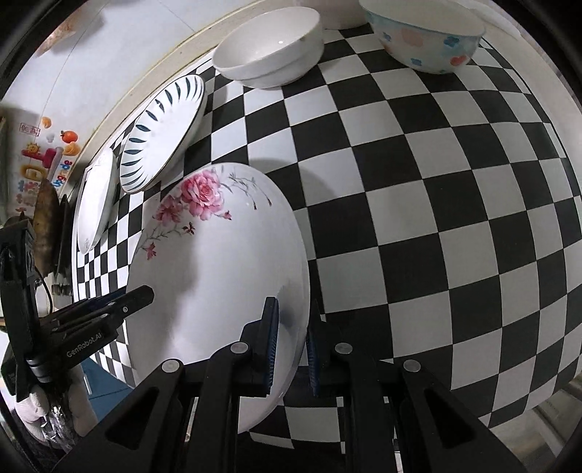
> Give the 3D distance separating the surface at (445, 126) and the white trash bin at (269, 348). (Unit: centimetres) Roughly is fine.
This image doesn't seem to have a white trash bin in it.
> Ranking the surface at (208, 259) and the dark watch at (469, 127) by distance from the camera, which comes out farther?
I don't see a dark watch.
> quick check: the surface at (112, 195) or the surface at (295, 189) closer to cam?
the surface at (295, 189)
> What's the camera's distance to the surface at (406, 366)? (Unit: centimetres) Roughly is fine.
approximately 6 centimeters
